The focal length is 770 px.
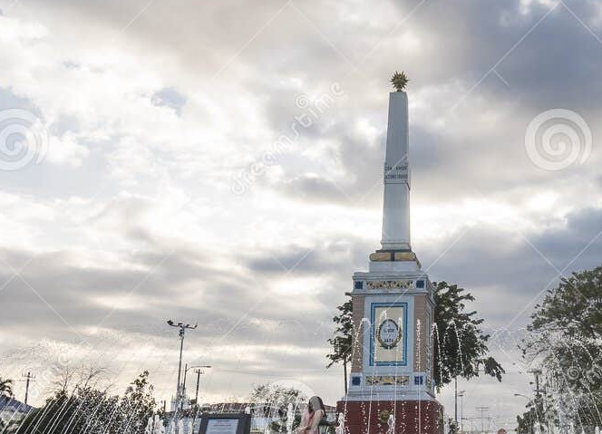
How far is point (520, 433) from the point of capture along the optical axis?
41142 millimetres

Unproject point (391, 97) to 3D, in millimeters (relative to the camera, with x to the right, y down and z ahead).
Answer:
(4259, -5415, 35670)

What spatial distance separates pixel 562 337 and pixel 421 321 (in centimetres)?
1018

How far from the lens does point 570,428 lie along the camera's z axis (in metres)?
30.7

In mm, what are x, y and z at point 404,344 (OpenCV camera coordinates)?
(4274, 5239, 30757)

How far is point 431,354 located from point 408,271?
4213 millimetres

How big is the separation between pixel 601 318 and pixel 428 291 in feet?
37.7

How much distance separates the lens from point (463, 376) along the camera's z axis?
44.0 m

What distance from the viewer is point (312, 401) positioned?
27019 millimetres

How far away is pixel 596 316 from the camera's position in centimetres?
3782

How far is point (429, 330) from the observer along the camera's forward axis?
32.5 metres

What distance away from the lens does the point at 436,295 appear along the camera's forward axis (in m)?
44.4

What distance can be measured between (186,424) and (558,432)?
66.8ft

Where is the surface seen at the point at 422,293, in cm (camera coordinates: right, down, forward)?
(511, 321, 3165)

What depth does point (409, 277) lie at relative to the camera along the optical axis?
31864 mm

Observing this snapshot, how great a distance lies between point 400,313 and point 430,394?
3.58 m

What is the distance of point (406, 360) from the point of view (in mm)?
30466
